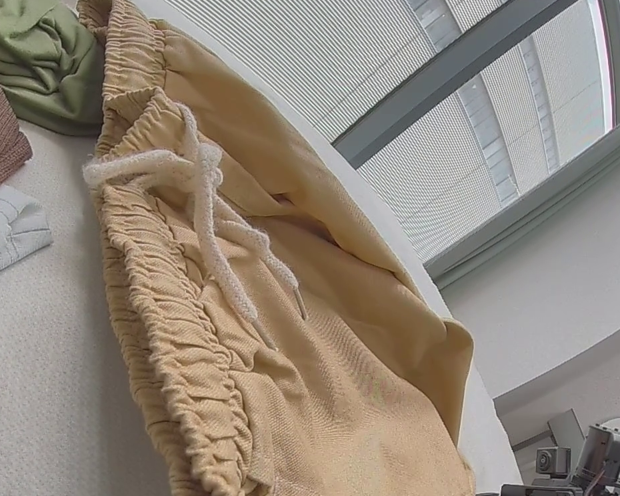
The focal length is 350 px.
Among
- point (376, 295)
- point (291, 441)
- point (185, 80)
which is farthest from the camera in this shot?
point (376, 295)

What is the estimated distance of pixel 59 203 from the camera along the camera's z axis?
113mm

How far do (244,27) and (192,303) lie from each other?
1237 mm

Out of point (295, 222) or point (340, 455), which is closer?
point (340, 455)

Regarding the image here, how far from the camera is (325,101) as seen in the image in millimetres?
1359

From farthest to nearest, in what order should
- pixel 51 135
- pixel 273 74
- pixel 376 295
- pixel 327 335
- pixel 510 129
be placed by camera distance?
pixel 510 129 → pixel 273 74 → pixel 376 295 → pixel 327 335 → pixel 51 135

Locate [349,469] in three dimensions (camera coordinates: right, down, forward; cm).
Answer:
(2.2, 9.6, 13.5)

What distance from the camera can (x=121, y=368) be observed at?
0.090 m

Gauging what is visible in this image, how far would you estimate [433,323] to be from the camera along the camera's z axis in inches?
10.68

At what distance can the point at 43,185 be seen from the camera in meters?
0.111

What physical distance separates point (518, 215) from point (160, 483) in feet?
7.366

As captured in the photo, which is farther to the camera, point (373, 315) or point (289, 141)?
point (373, 315)

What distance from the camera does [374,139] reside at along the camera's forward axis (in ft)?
4.735

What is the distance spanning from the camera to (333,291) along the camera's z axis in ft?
0.755

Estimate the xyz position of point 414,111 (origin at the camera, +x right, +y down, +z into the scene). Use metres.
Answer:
(0.422, -0.545, 1.400)

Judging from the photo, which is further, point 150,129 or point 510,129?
point 510,129

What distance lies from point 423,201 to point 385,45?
0.779 m

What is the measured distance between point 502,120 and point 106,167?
1.872 metres

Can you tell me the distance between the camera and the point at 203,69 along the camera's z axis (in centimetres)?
16.2

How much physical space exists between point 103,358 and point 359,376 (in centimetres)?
15.2

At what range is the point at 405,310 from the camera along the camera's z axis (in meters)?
0.255

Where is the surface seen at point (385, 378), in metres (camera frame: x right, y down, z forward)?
(0.052, 0.083, 0.219)

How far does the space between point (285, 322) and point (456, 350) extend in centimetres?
20.1
